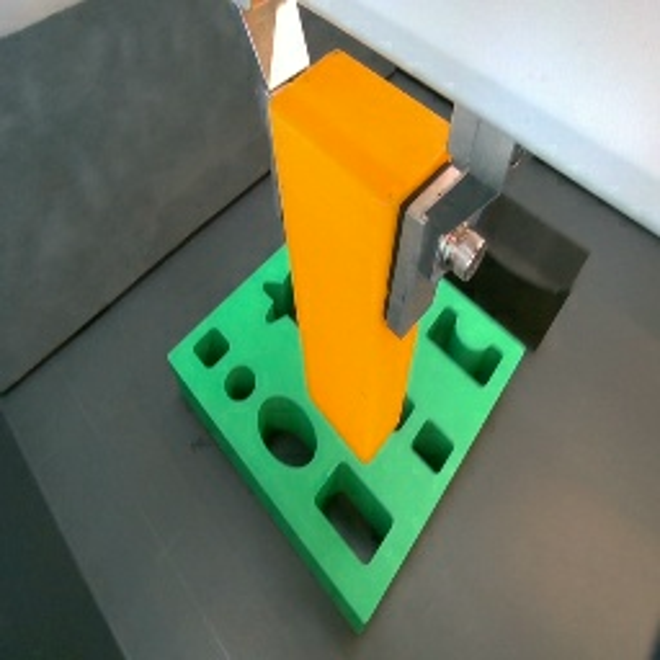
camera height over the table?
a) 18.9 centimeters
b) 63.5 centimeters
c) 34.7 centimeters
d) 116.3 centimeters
c)
